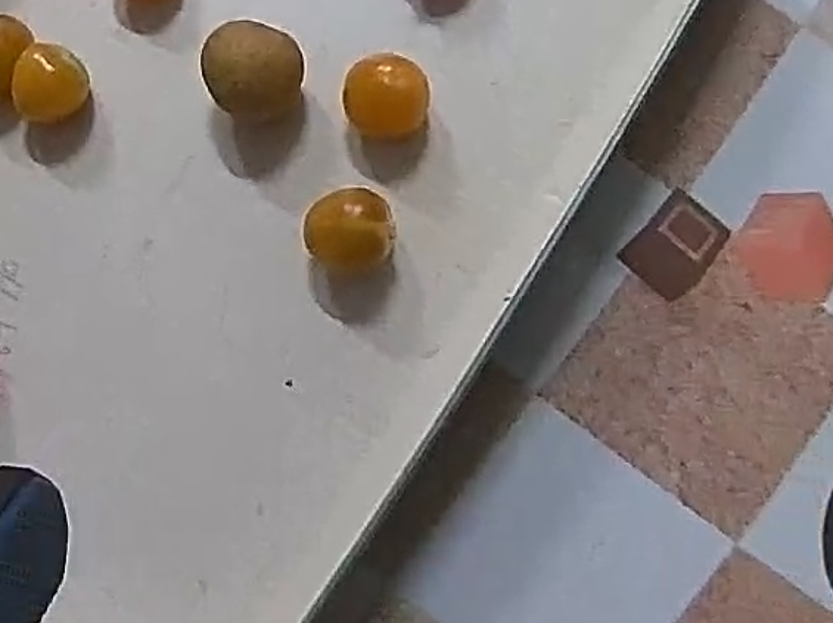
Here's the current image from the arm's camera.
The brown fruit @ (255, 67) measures 3 cm across.
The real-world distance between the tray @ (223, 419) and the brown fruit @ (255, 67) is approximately 9 cm.
